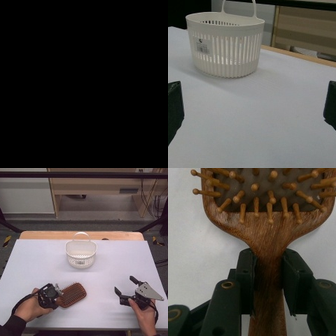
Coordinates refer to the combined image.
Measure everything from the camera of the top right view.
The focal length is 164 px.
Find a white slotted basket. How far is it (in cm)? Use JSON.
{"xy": [226, 44], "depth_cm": 27.7}
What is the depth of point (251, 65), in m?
0.320
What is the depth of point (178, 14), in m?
1.543
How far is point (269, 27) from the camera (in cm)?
148.6
